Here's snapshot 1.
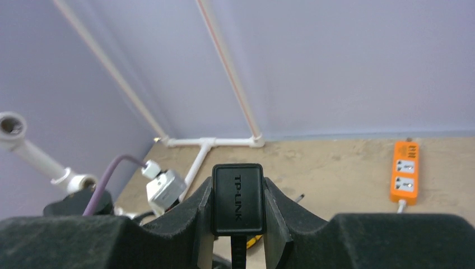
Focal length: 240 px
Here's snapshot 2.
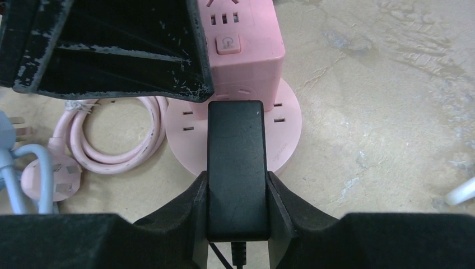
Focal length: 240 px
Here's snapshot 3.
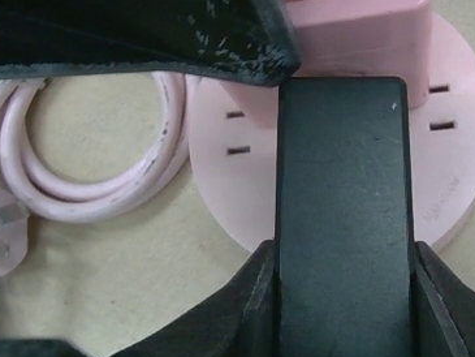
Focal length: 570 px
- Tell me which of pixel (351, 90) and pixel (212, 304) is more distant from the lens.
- I think pixel (351, 90).
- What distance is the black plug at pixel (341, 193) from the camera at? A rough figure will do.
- That's 12 centimeters.
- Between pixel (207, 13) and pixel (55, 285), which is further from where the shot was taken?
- Farther: pixel (55, 285)
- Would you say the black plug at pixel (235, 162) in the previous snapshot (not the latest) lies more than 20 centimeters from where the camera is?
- No
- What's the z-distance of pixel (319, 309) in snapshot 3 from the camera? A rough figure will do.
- Pixel (319, 309) in snapshot 3 sits about 11 centimeters away.
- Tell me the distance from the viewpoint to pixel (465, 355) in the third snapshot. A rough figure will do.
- Around 7 centimeters.
